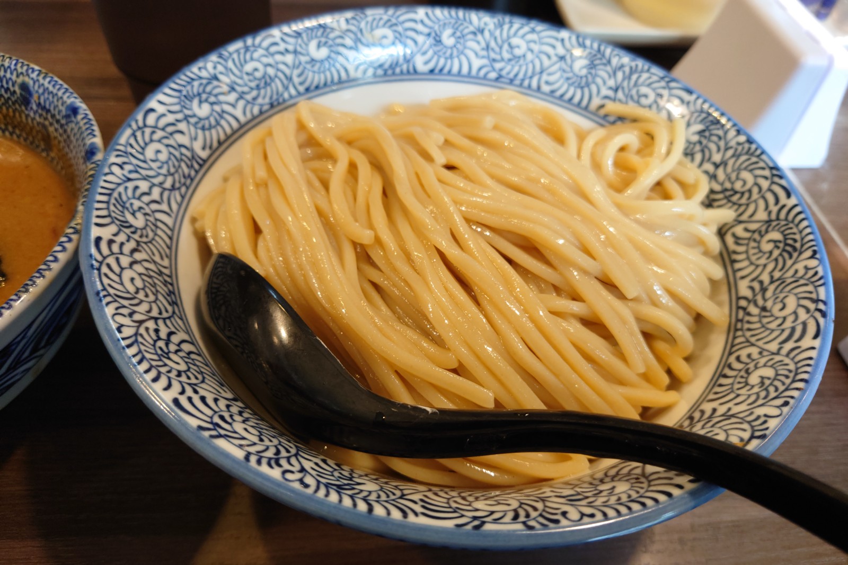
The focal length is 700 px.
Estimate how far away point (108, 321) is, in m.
0.197
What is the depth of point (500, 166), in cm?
27.8
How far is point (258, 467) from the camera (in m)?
0.180
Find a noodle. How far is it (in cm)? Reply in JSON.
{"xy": [483, 256], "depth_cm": 24.9}
